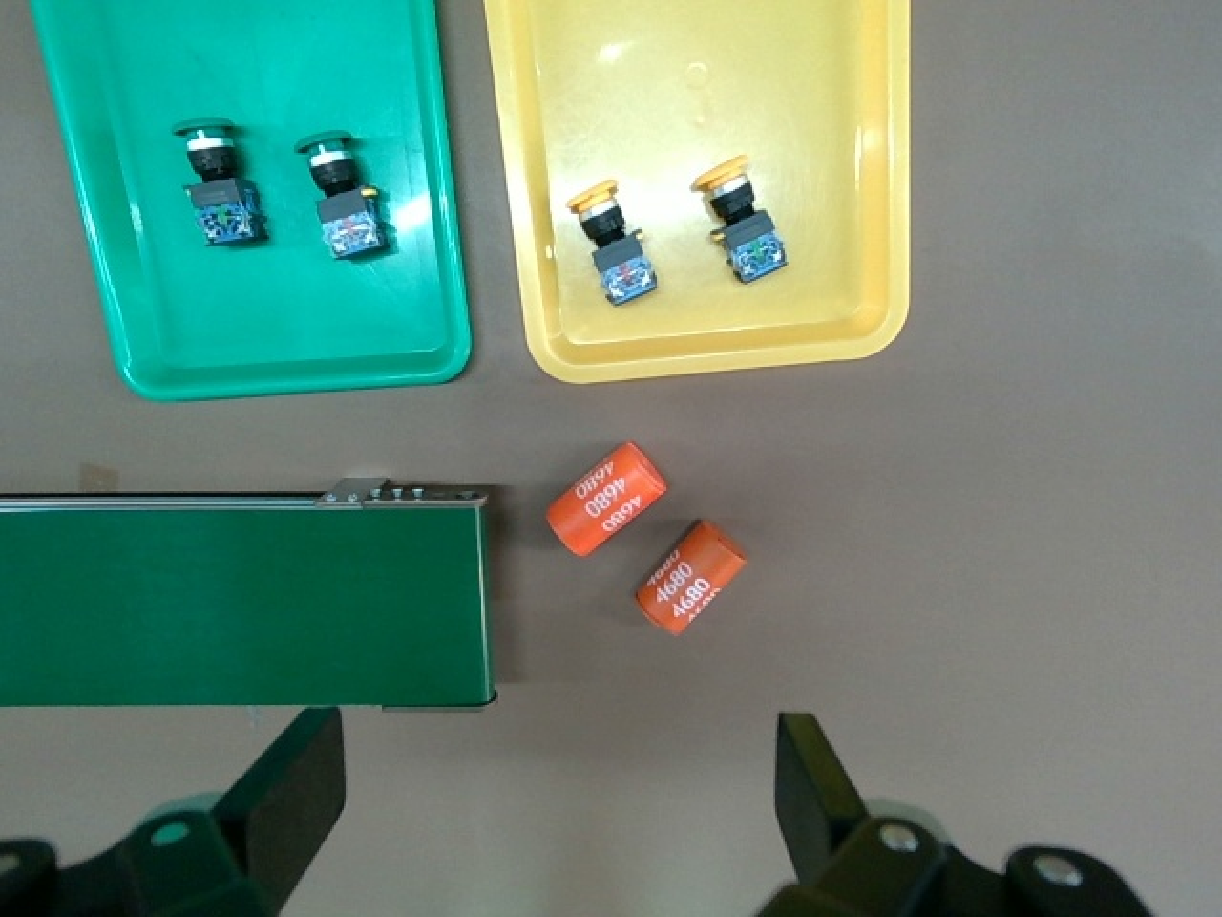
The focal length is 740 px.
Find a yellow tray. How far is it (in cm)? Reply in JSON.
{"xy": [707, 342], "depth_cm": 53.4}
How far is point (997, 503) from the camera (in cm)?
56.8
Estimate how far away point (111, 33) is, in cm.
49.1
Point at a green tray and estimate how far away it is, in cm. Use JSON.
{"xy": [268, 342], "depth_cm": 54.0}
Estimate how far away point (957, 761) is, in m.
0.622
